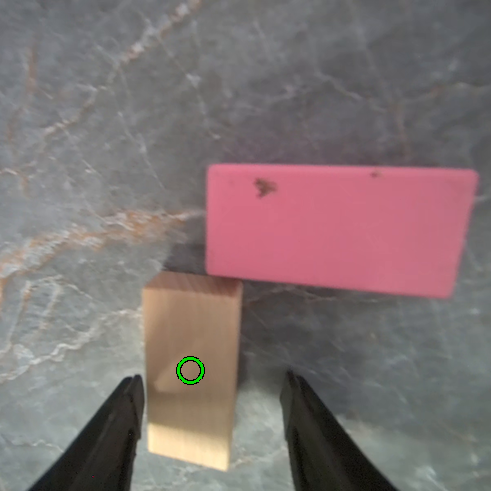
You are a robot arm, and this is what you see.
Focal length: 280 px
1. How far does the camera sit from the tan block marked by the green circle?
8.4 cm
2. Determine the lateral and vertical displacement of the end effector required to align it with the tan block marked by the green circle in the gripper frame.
0.6 cm left; 1.7 cm up
